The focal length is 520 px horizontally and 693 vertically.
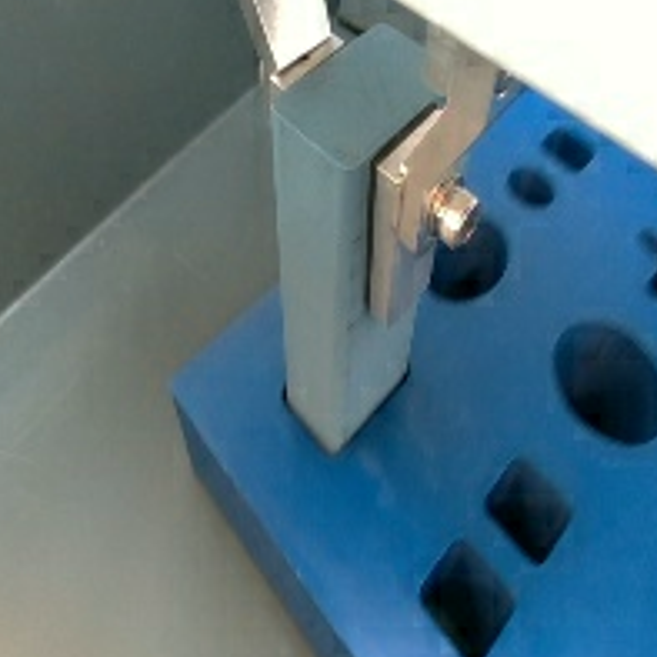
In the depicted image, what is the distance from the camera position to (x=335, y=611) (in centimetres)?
14.9

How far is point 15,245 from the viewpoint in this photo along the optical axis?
0.853ft

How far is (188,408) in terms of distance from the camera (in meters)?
0.181

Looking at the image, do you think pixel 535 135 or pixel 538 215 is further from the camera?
pixel 535 135

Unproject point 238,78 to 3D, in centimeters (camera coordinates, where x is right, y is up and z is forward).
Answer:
(-5.9, 12.4, 34.7)

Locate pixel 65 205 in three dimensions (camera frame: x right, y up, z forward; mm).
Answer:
(-140, 49, 275)

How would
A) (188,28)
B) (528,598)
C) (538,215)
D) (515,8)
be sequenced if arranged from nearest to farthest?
(515,8) → (528,598) → (538,215) → (188,28)

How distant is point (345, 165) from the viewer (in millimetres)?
113

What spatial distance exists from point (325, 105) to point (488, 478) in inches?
4.15

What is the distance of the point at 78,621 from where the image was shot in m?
0.191

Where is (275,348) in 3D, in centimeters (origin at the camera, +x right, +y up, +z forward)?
(-2.0, -0.6, 19.4)

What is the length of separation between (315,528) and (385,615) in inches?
1.13

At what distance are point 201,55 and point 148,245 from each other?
98 mm

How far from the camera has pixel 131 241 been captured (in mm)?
288

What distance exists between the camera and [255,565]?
8.01 inches

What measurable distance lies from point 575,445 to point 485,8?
13.7 centimetres

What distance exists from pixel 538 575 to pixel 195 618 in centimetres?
12.4

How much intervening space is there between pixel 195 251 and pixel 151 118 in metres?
0.069

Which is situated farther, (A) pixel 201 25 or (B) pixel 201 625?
(A) pixel 201 25

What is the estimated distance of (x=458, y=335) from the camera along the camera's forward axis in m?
0.200

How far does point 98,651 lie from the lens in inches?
7.32

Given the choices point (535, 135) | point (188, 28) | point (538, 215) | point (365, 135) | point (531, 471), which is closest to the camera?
point (365, 135)

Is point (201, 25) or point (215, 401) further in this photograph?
point (201, 25)
